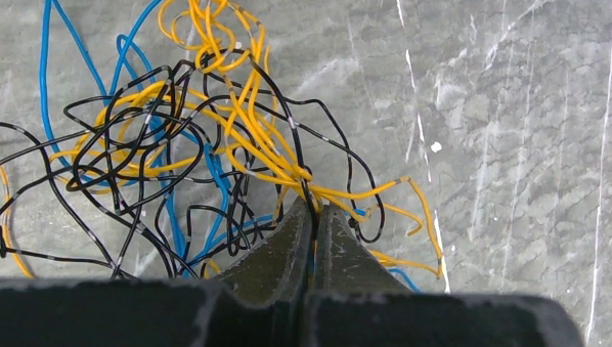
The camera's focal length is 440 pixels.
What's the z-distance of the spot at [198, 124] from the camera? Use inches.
8.8 in from the camera.
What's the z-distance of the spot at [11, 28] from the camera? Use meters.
It's roughly 0.201 m from the lens.
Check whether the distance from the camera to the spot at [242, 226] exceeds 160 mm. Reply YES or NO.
YES
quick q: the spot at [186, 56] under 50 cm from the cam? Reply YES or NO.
YES
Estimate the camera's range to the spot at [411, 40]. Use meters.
Somewhere near 0.262 m.
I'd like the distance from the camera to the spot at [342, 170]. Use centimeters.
I'd estimate 24.2 cm.
